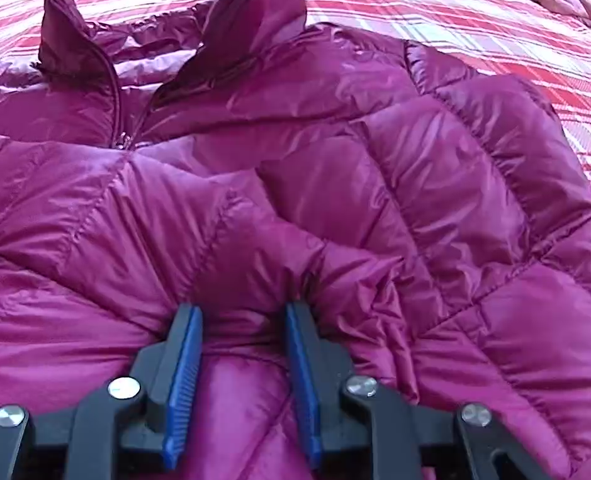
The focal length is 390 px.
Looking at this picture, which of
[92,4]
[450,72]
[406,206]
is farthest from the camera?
[92,4]

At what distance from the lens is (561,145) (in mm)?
140

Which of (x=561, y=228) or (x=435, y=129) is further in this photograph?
(x=435, y=129)

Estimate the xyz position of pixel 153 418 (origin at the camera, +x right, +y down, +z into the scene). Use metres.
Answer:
(-0.028, 0.037, 0.069)

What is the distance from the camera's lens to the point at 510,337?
0.106m

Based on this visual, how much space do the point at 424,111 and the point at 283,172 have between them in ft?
0.227

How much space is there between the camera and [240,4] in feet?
0.513

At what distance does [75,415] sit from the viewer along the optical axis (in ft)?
0.206

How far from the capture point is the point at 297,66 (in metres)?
0.193

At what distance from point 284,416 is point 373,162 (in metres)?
0.097

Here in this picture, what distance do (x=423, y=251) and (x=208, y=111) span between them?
122 millimetres

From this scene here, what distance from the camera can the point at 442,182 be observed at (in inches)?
5.28

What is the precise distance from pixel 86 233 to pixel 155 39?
0.212 meters

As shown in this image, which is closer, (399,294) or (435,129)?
(399,294)

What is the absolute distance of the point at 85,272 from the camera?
108 millimetres

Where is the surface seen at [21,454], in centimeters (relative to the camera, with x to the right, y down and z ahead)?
(-4.7, 4.0, 4.8)

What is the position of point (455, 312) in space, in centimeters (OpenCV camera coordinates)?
(5.3, 2.4, 11.6)

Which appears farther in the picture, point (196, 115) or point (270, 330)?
point (196, 115)

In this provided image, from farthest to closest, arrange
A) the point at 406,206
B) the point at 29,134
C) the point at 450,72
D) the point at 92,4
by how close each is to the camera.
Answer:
the point at 92,4
the point at 450,72
the point at 29,134
the point at 406,206

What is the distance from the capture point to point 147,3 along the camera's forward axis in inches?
15.06

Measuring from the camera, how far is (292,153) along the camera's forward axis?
155 millimetres

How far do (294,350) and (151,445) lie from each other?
45mm

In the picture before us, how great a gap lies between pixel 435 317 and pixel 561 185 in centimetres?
7.9
